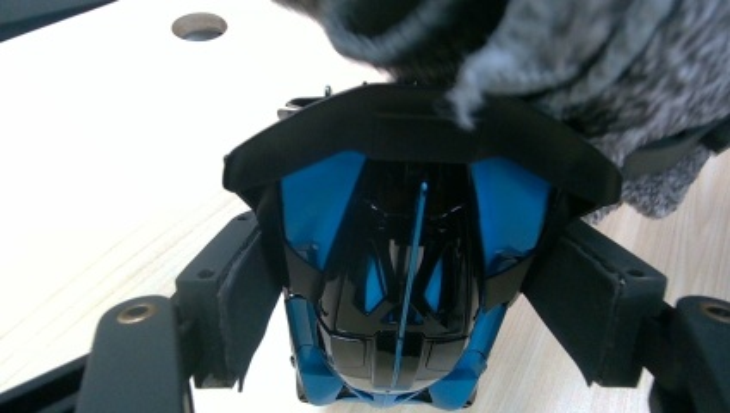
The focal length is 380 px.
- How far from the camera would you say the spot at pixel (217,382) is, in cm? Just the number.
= 7.0
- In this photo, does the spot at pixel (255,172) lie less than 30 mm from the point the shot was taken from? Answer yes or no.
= no
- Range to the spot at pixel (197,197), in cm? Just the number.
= 24.3
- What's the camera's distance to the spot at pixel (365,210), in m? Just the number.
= 0.078
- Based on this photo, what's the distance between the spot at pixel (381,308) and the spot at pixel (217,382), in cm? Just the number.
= 3.6
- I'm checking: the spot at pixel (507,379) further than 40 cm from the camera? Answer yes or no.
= no
